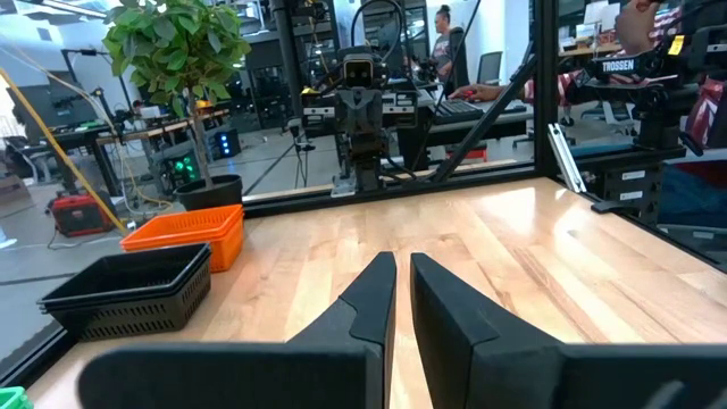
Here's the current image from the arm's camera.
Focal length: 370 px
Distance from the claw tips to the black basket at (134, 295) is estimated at 395 mm.
